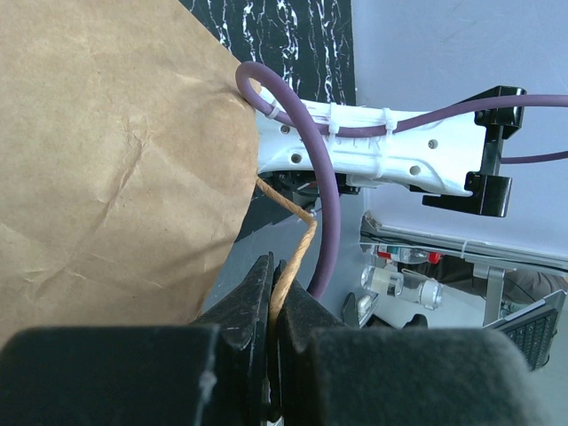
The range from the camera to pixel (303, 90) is 63.4 cm.
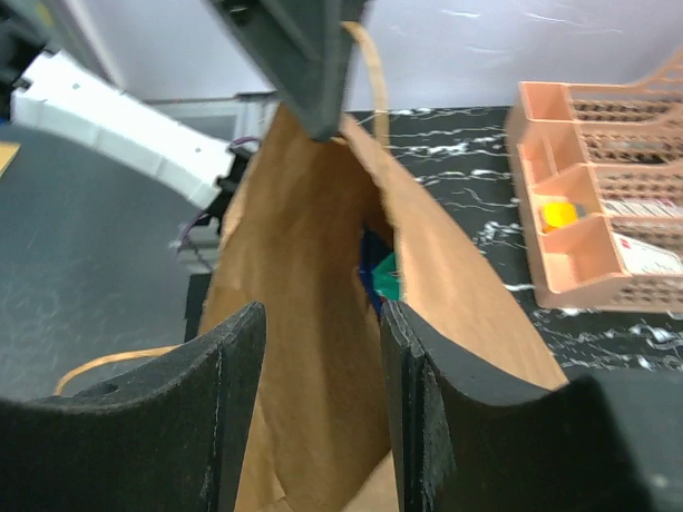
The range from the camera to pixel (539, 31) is 66.3 cm.
